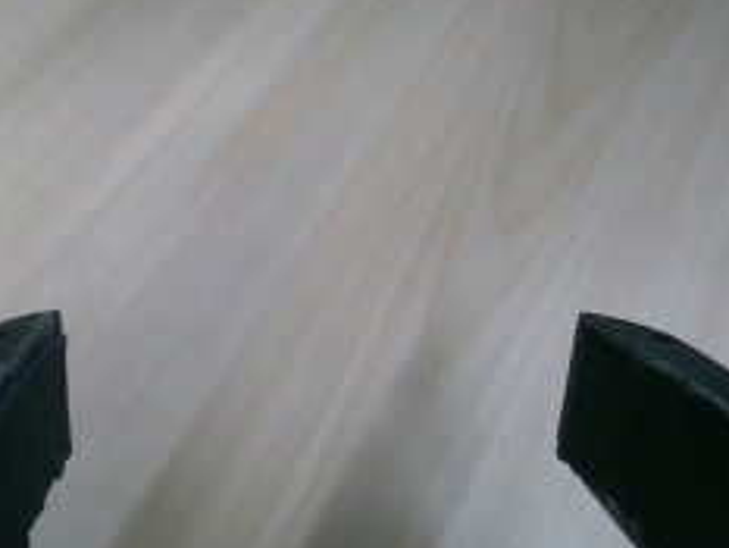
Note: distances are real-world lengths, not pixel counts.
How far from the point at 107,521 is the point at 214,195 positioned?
0.250 ft

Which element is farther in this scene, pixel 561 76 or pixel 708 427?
pixel 561 76

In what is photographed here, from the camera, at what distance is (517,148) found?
0.181 meters

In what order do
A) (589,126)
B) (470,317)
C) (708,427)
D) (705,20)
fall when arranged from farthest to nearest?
(705,20)
(589,126)
(470,317)
(708,427)

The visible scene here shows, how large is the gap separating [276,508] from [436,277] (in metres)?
0.063

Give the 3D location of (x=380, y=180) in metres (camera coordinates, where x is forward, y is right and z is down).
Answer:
(0.168, 0.003, -0.022)

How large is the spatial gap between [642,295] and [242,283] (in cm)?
9.2

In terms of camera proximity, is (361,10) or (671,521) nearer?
(671,521)

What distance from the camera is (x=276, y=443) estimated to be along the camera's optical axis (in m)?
0.133

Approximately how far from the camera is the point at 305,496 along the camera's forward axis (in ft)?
0.424

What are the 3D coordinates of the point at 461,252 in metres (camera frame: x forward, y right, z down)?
(0.163, 0.021, -0.005)

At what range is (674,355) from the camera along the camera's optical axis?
3.31 inches

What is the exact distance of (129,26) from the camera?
17.7cm

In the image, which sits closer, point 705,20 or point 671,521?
point 671,521

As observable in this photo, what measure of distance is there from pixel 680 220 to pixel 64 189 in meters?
0.148

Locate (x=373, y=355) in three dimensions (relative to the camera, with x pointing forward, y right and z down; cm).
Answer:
(14.6, 0.1, 1.7)

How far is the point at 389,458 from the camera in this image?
5.36 inches

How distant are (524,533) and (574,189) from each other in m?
0.086

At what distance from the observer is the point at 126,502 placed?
0.121 m

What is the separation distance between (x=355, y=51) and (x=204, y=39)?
0.132ft

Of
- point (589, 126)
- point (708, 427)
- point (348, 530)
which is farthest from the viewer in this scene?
point (589, 126)

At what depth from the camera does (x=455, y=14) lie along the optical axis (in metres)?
0.201

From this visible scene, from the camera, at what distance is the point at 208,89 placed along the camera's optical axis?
0.172m
